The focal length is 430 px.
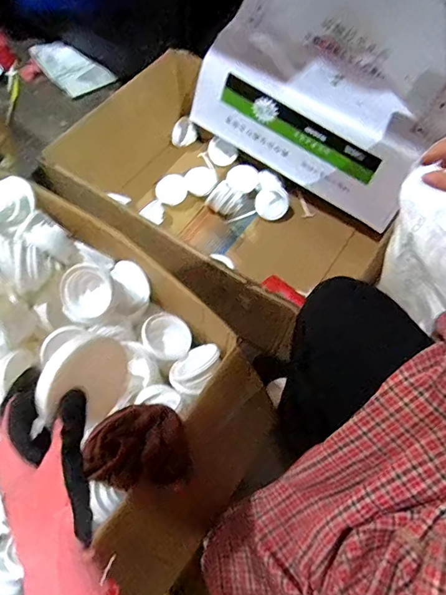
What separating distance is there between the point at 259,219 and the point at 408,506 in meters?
0.786

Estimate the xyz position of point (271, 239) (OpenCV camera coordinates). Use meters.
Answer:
(0.125, -0.148, 1.089)

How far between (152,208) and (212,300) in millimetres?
373

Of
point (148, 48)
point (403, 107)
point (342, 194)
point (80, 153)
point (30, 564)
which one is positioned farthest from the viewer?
point (148, 48)

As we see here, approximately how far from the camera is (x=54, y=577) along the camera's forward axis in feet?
0.951

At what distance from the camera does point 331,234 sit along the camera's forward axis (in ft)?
3.573

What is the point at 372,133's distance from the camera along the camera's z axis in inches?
35.47

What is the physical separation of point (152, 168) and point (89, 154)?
0.172 meters

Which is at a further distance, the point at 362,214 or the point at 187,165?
the point at 187,165

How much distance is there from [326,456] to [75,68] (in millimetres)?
1369

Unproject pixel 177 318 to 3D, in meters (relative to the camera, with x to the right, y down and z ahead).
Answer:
(-0.075, 0.035, 0.710)

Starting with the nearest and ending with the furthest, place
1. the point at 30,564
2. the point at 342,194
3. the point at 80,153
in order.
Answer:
the point at 30,564, the point at 342,194, the point at 80,153

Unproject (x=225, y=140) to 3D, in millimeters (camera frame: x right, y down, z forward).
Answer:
(7, -409, 1106)

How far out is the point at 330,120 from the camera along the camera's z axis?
935 mm

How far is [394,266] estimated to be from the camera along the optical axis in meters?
0.702

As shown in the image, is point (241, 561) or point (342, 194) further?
point (342, 194)

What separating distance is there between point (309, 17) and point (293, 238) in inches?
19.51

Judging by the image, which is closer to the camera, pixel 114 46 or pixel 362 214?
pixel 362 214

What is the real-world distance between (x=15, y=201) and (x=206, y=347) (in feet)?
1.314

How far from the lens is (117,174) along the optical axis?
116.1cm

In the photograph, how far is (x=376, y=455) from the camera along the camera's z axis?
1.446 ft

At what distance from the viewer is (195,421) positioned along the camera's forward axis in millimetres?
543

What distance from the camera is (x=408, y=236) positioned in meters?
0.638
